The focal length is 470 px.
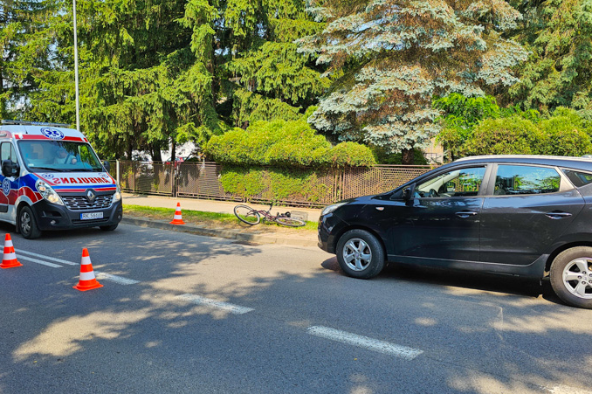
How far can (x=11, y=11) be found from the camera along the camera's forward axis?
31500 millimetres

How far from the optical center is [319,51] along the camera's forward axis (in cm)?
2048

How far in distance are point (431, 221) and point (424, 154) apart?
17.9 m

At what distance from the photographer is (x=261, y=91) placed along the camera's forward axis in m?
22.9

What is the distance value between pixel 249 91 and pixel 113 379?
20137 mm

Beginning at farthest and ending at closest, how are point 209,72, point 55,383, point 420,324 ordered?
1. point 209,72
2. point 420,324
3. point 55,383

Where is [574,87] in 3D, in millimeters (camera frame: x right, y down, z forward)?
(13348, -5225, 23289)

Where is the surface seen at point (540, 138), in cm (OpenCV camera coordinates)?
(714, -171, 1417)

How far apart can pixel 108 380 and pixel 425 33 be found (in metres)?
17.1

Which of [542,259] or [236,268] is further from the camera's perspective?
[236,268]

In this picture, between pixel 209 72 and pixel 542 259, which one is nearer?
pixel 542 259

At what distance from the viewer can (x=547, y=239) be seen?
5.76m

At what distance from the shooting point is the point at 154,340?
436cm

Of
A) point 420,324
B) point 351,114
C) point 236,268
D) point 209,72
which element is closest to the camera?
point 420,324

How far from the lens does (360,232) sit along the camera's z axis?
695 cm

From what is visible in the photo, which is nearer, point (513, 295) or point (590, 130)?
point (513, 295)

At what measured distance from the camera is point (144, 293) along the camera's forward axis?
5961 mm

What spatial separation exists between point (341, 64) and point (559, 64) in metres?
11.8

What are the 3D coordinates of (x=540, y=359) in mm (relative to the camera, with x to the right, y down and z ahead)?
(2101, 1397, 4112)

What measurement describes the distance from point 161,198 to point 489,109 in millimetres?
13606

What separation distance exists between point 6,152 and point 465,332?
10.5 m

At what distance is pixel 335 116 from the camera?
1957 centimetres

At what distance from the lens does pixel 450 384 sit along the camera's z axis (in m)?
3.59
